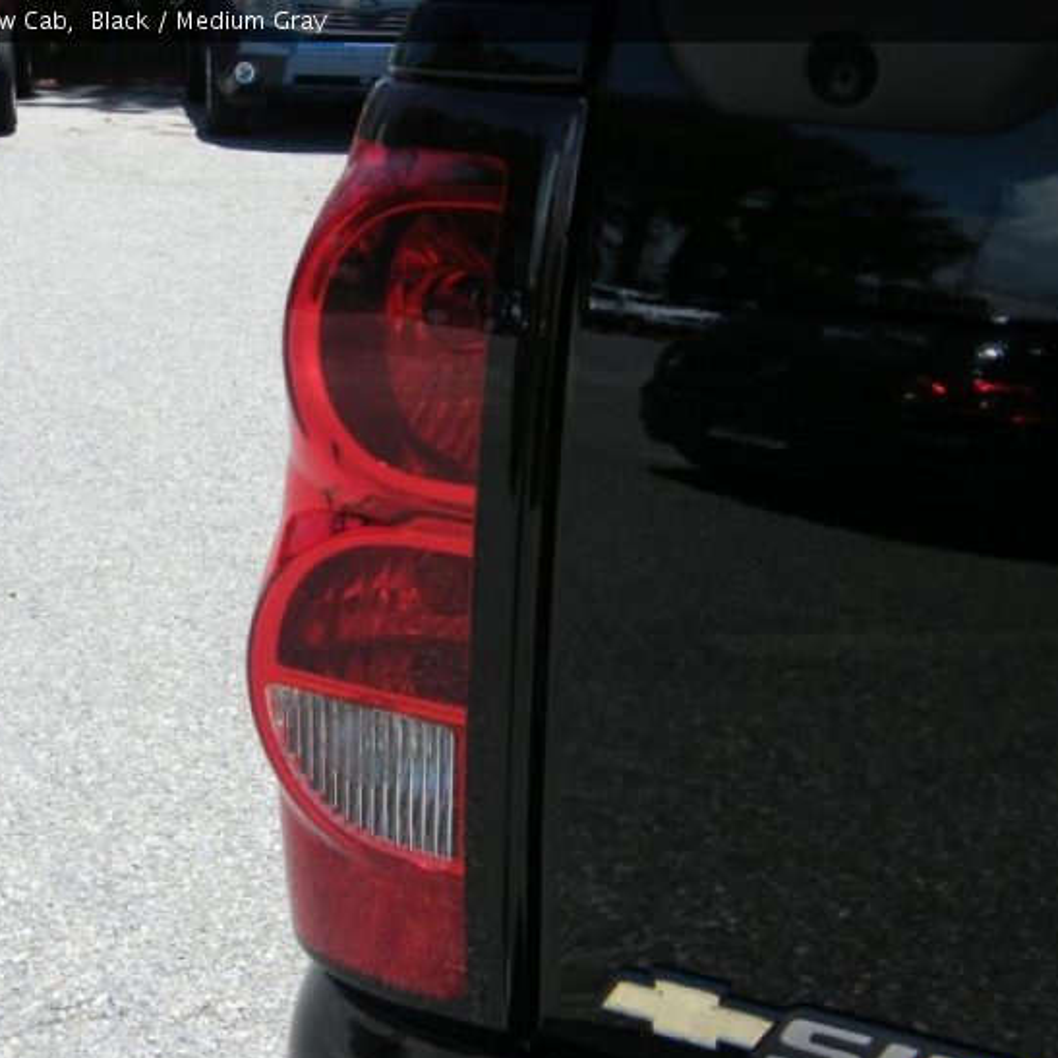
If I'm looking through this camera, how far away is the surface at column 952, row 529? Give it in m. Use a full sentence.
The surface at column 952, row 529 is at a depth of 1.50m.
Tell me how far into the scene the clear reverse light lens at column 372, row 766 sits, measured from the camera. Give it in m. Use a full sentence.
The depth of the clear reverse light lens at column 372, row 766 is 1.70m.
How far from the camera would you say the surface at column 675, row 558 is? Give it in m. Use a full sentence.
The surface at column 675, row 558 appears at a camera distance of 1.54m.
